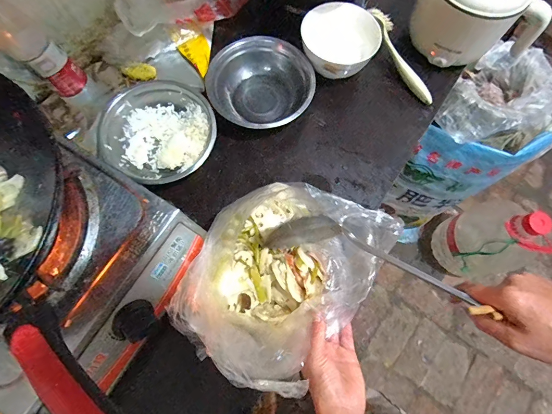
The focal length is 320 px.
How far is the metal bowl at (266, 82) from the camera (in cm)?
56.0
